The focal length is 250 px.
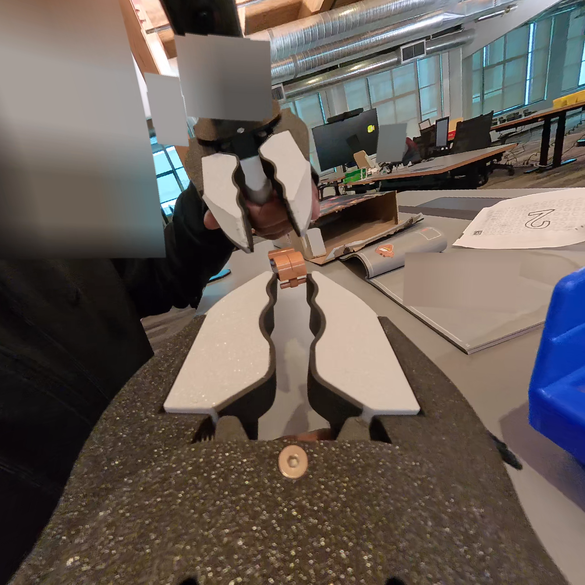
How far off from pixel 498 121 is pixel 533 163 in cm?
89.8

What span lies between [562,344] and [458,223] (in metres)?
0.453

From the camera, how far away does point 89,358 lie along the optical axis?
213 millimetres

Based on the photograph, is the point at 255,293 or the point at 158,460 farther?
the point at 255,293

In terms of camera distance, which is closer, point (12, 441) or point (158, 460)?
point (158, 460)

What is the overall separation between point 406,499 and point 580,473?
0.159 metres

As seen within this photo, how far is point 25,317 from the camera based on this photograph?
180mm

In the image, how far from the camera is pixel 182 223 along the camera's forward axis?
1.006ft

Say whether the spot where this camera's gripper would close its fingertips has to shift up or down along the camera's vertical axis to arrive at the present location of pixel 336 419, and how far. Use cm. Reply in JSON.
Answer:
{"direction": "down", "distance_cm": 4.7}

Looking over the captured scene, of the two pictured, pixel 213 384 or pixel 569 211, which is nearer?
pixel 213 384

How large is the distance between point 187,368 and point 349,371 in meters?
0.048

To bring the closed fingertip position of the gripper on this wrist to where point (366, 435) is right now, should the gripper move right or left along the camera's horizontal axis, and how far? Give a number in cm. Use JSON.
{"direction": "right", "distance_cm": 1.7}

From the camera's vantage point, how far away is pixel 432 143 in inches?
127.44

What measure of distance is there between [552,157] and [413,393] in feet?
19.845

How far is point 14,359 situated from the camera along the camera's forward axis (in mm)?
158

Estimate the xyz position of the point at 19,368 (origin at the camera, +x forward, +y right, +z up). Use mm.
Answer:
(158, -176, -49)

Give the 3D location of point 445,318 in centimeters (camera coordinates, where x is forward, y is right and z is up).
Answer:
(25.2, 15.8, -2.7)

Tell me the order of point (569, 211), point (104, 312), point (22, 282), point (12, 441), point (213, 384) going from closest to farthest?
point (213, 384) → point (12, 441) → point (22, 282) → point (104, 312) → point (569, 211)

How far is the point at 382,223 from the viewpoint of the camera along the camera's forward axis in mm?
625

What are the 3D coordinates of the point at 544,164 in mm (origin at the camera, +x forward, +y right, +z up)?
(3670, 3770, 1907)

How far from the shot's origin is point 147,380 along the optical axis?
0.069 metres

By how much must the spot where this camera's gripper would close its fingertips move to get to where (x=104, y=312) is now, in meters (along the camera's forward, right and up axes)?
(0.106, -0.192, -0.030)

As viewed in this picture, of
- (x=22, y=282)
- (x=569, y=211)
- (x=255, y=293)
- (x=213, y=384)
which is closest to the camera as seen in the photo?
(x=213, y=384)

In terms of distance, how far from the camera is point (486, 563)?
38 millimetres

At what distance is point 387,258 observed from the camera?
362mm

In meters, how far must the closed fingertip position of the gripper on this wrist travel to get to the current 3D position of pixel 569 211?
0.450

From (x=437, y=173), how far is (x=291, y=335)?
2.442 m
